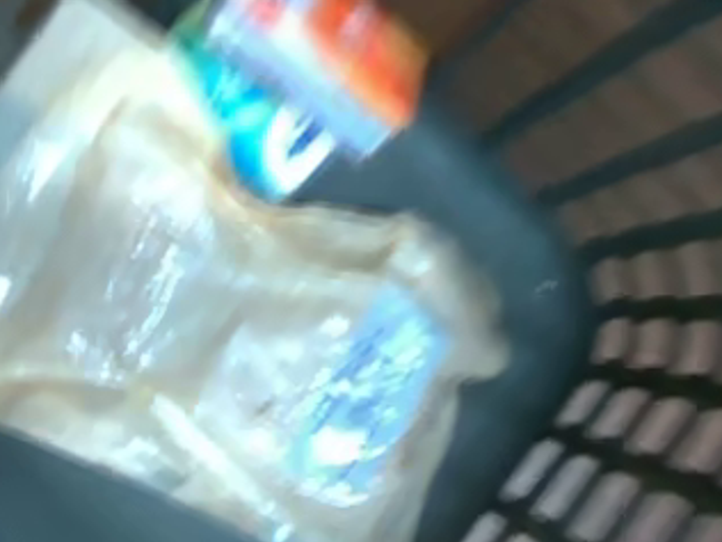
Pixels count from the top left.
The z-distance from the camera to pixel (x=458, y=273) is 31 cm.
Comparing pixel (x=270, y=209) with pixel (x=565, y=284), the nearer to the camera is pixel (x=270, y=209).
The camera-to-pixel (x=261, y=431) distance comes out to 28 cm.
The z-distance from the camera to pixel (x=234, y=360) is 27 cm.
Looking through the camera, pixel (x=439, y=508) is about 30 cm away.
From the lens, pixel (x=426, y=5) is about 27 cm away.
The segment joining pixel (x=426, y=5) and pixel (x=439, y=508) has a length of 20 cm.
